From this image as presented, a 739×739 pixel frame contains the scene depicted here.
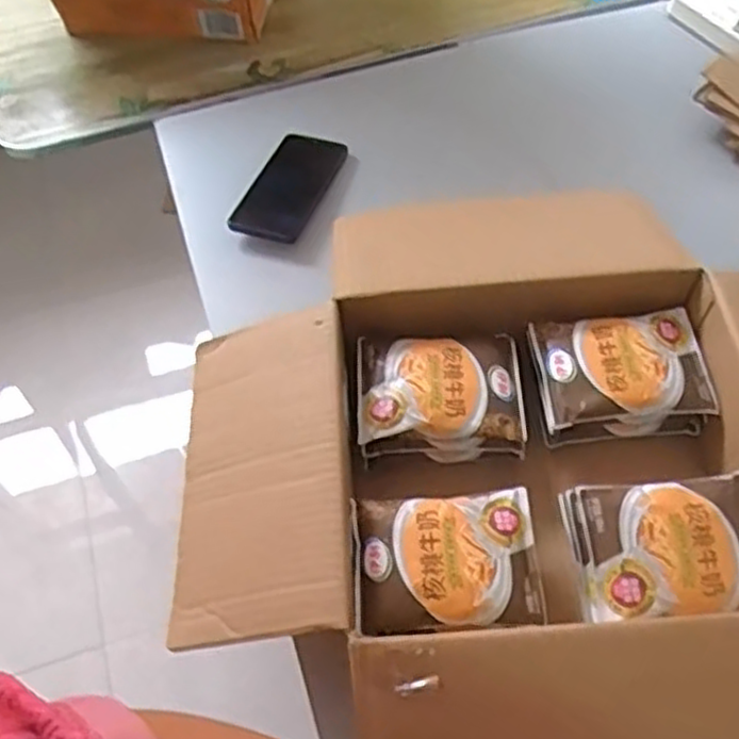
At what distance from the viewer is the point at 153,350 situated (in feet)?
9.23

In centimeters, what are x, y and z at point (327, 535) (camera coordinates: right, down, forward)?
(-2.8, 11.1, 52.6)

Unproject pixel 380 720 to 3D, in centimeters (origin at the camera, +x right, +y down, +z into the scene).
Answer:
(0.7, 21.7, 48.5)

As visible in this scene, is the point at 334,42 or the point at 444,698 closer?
the point at 444,698

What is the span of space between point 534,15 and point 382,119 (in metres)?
0.30

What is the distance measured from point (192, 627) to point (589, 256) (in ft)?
1.39

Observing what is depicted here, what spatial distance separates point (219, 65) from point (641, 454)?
0.69m

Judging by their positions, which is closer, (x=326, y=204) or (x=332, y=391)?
(x=332, y=391)

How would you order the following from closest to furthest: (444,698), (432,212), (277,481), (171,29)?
(444,698) → (277,481) → (432,212) → (171,29)

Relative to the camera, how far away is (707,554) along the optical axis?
547 mm

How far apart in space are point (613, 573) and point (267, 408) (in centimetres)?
27.9

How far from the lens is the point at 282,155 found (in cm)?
86.0

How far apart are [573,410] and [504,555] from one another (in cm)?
13.6

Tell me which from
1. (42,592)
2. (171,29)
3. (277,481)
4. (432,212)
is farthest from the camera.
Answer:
(42,592)

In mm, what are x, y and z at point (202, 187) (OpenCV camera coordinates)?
(-173, -189, 814)

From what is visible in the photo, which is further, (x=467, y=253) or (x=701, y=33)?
(x=701, y=33)

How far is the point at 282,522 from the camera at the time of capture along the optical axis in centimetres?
54.9

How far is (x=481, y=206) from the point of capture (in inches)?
28.61

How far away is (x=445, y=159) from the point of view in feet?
2.85

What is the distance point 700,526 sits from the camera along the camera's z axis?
0.55m

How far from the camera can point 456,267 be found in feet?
2.13

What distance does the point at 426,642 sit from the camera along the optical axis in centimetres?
48.9

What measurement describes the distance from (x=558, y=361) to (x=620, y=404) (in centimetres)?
5.9
